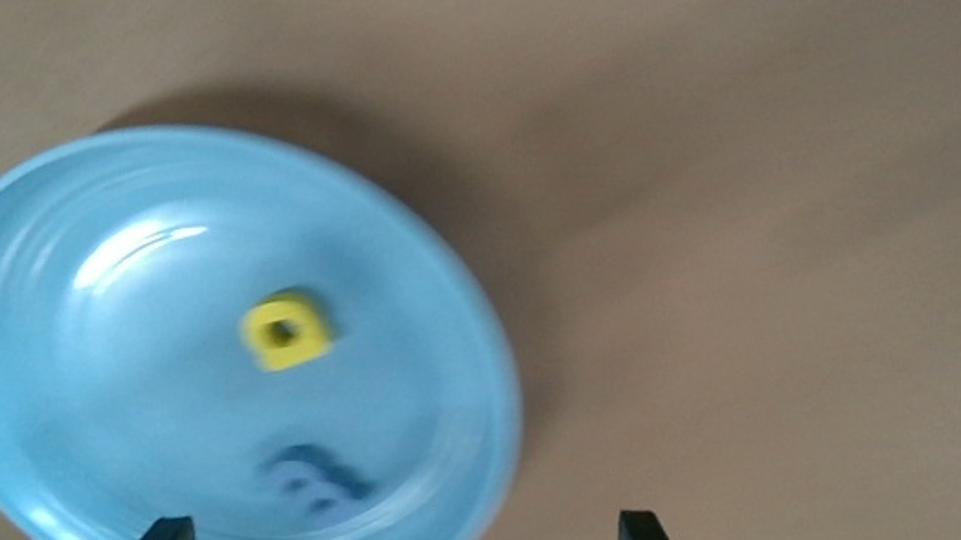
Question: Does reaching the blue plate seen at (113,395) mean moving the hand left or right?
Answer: left

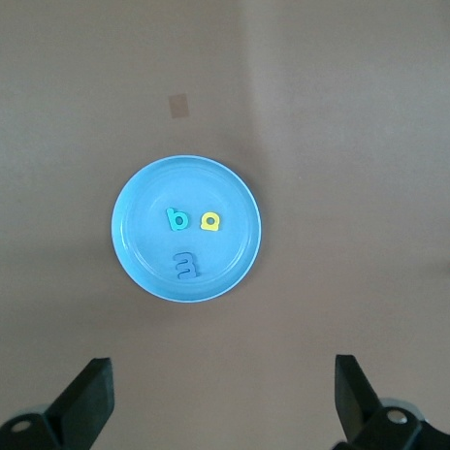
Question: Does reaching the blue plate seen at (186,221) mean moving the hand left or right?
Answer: left

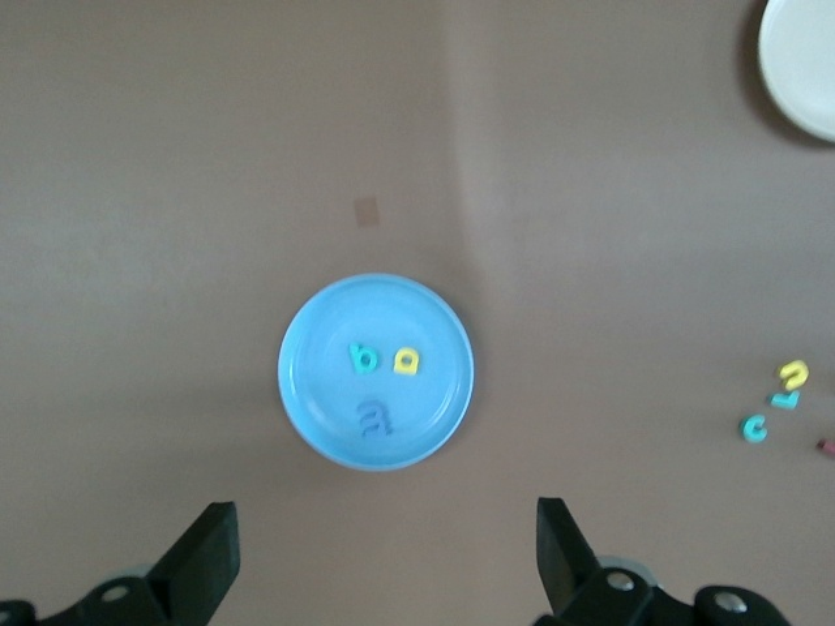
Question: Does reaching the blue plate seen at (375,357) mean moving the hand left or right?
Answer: left

